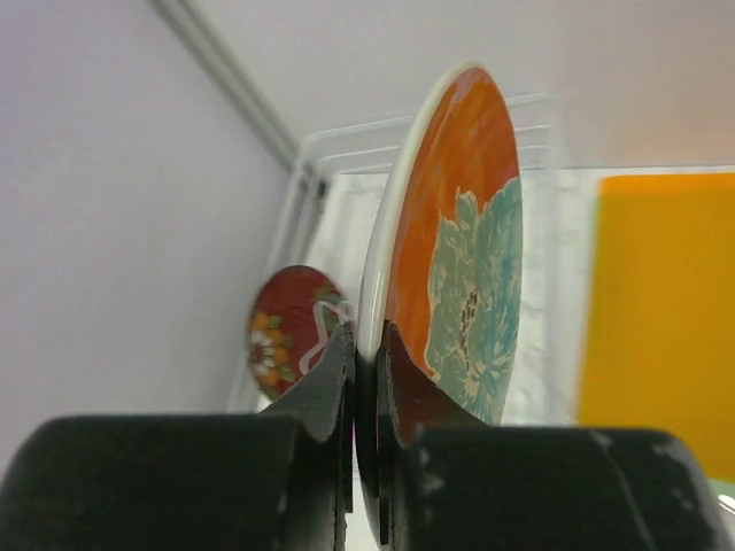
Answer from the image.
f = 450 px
Q: Farther one, pixel (52, 170) or pixel (547, 520)?
a) pixel (52, 170) b) pixel (547, 520)
A: a) pixel (52, 170)
Q: Is pixel (648, 323) further away from the camera than pixel (187, 139)?
a) No b) Yes
A: a) No
Q: i need the depth for pixel (260, 372)
a) 0.22 metres b) 0.44 metres
A: b) 0.44 metres
Q: depth from camera for pixel (233, 324)
a) 0.60 metres b) 1.15 metres
A: a) 0.60 metres
Q: Range to pixel (134, 293)?
a) 0.46 metres b) 0.95 metres
A: a) 0.46 metres
Q: How far is pixel (547, 520) located from pixel (260, 372)?
a) 0.95 metres b) 0.43 metres
A: b) 0.43 metres
Q: Can you estimate how far pixel (52, 170) is from pixel (134, 293)?
a) 0.20 metres b) 0.14 metres
A: b) 0.14 metres
